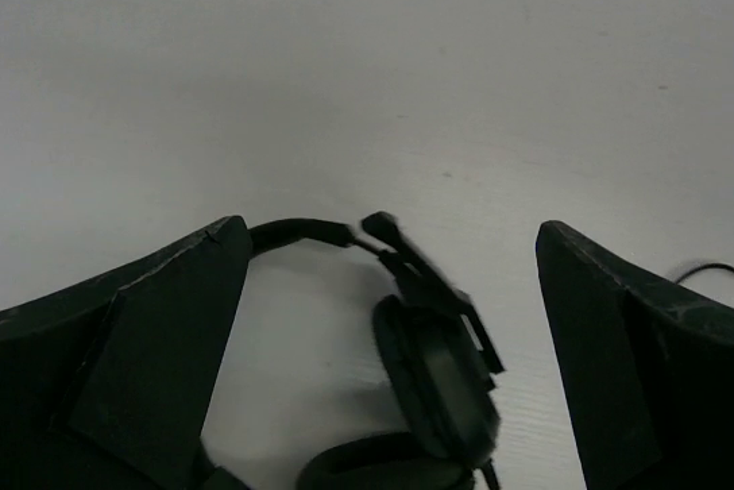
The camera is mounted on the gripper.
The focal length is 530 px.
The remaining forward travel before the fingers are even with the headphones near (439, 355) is 1.2 cm.
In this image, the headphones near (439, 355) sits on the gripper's right.
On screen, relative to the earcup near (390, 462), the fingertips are higher.
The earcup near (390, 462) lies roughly 16.3 cm from the fingertips.
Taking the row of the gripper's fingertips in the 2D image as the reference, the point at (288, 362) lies below it.
